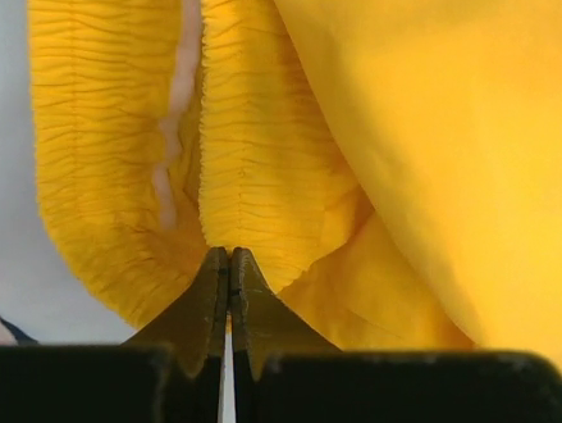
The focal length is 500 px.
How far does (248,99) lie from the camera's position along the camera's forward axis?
0.510 ft

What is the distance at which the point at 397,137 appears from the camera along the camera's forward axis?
0.422 ft

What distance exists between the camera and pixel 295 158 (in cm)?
16.7

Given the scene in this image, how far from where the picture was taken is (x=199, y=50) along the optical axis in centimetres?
17.8

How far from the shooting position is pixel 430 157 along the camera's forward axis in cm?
13.1

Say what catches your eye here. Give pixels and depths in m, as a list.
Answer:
- yellow shorts (397,83): 0.124 m

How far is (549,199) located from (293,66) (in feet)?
0.269

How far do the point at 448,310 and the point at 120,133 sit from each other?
0.126 m

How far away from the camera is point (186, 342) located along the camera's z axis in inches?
3.17

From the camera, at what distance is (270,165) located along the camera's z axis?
0.543 ft

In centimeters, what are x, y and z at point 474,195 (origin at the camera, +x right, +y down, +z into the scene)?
(5.0, -0.4, 13.6)

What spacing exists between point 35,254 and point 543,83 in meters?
0.223

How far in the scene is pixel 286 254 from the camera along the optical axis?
18.0 centimetres

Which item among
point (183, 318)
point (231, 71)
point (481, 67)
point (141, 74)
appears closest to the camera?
point (183, 318)

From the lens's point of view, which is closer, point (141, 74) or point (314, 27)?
point (314, 27)

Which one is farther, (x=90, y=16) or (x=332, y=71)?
(x=90, y=16)

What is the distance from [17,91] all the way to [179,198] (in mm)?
79

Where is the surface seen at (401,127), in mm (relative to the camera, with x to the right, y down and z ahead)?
(30, -21, 128)
